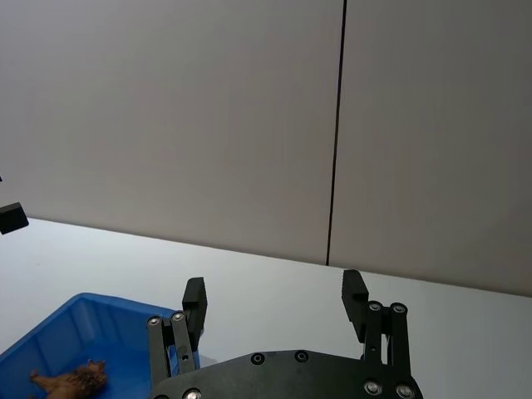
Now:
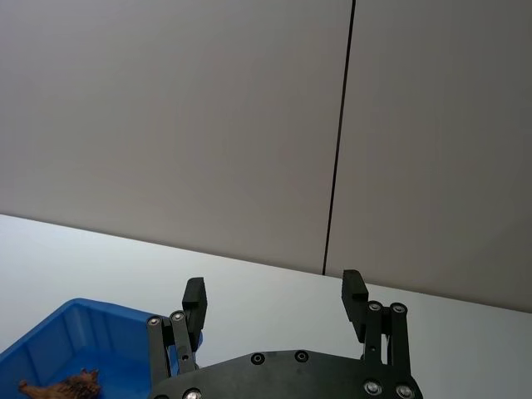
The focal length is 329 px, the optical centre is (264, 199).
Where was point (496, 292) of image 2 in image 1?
[496, 278]
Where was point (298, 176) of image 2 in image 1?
[297, 168]
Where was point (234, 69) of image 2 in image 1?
[230, 63]
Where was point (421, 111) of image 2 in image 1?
[416, 100]
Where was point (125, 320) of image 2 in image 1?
[129, 312]
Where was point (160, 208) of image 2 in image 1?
[162, 203]
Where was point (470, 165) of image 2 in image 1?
[467, 152]
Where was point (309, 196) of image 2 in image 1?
[308, 188]
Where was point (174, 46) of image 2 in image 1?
[171, 42]
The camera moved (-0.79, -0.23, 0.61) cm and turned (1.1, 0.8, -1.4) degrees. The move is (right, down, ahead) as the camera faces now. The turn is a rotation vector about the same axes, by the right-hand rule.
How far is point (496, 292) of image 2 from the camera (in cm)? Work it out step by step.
Same point in image 1: (496, 278)
Lens distortion: small
With the camera's turn undone = (496, 278) rotated by (-1.1, -0.8, 1.4) degrees = (488, 289)
Disparity in x = 488 − 496 = -8 px, too small to triangulate
Depth by eye ≈ 49.5 cm
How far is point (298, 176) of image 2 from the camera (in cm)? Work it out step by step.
Same point in image 1: (297, 168)
Lens distortion: small
With the camera's turn undone = (297, 168) rotated by (-1.1, -0.8, 1.4) degrees = (293, 175)
Disparity in x = 293 − 298 = -5 px, too small to triangulate
Depth by eye ≈ 52.9 cm
